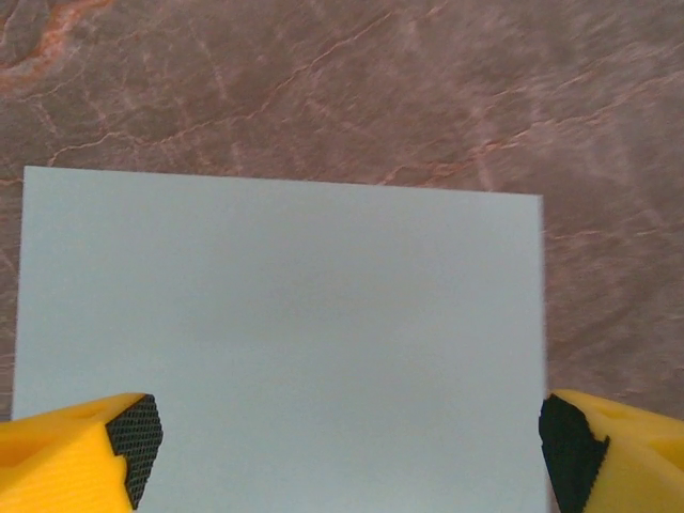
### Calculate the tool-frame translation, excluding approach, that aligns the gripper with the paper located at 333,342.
left 0.3cm; down 2.2cm

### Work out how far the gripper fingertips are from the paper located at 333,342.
5.9cm

